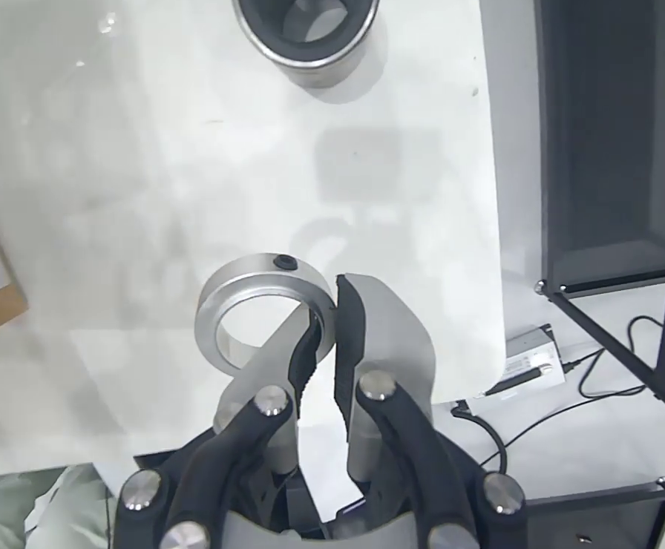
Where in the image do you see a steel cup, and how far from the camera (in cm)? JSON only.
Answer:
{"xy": [306, 4], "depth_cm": 18.2}

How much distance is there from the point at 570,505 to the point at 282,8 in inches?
59.25

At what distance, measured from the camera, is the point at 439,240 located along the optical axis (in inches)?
8.74

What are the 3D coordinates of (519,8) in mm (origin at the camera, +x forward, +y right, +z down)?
(691, 355, -509)

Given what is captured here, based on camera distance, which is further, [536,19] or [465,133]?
[536,19]

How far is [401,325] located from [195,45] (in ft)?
0.611

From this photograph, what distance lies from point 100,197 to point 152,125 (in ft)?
0.192

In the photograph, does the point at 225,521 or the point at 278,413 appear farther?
the point at 278,413

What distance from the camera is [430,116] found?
0.198 metres

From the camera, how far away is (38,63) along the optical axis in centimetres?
19.8

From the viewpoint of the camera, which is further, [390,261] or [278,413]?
[390,261]

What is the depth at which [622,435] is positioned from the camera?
0.993 meters

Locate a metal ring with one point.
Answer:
[259, 274]

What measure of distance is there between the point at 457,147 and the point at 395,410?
170 millimetres

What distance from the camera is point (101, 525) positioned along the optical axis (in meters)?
0.659

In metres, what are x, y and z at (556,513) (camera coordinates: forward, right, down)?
(1.069, 0.747, 0.796)

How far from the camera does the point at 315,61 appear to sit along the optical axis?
0.426 ft

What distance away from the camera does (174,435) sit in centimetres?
29.7

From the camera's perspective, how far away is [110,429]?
0.298m
